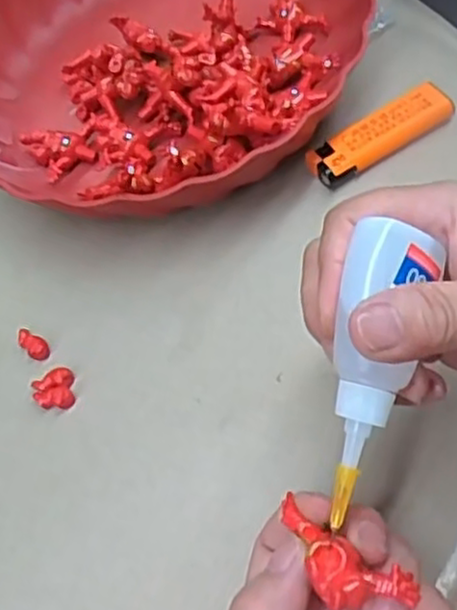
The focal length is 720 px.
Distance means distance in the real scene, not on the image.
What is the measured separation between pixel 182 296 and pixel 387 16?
0.221 meters

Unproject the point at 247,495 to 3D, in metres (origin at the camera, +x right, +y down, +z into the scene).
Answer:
(0.008, 0.074, 0.294)

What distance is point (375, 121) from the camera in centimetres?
36.4

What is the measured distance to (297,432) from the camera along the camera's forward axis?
0.993ft

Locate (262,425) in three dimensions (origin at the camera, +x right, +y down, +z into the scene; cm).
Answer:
(1.4, 5.0, 30.8)

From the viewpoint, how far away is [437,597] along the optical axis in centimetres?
22.9

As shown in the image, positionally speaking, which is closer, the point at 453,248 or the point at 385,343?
the point at 385,343

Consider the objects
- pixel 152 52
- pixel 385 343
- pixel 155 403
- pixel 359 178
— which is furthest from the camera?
pixel 152 52

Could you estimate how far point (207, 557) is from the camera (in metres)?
0.287

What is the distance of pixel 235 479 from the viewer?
29.9 cm

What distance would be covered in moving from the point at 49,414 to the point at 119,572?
0.077 meters

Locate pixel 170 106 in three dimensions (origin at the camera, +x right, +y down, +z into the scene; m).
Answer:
(-0.031, -0.108, 0.384)

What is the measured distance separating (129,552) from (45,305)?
12.5 cm

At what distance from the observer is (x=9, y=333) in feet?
1.160

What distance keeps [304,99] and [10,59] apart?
198mm

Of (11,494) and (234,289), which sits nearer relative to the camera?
(11,494)

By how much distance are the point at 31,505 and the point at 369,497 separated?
137 millimetres

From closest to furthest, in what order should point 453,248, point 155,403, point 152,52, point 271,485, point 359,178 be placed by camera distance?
point 453,248
point 271,485
point 155,403
point 359,178
point 152,52

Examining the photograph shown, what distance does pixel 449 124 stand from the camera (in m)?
0.367

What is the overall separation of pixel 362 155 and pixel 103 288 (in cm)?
14.6

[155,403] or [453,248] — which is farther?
[155,403]

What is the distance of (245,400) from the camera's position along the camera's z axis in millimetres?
317

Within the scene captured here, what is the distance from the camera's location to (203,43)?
41.7cm
